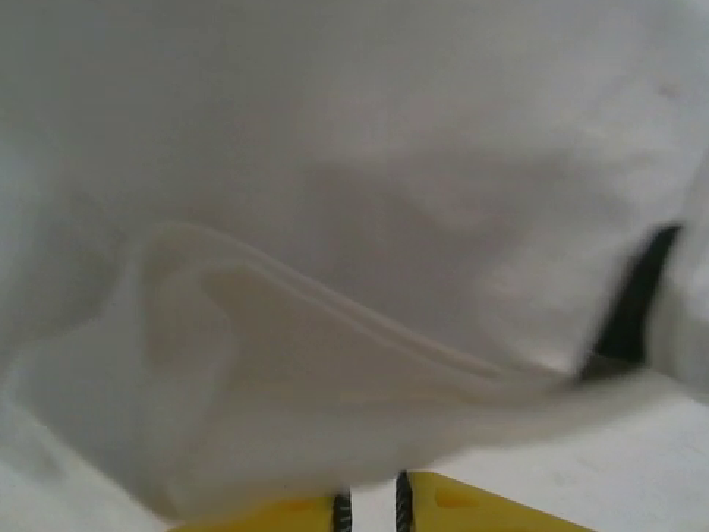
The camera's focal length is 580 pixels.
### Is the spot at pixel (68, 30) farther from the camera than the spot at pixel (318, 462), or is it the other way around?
spot at pixel (318, 462)

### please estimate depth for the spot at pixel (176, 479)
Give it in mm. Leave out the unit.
116

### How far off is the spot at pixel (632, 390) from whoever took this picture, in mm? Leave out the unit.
157

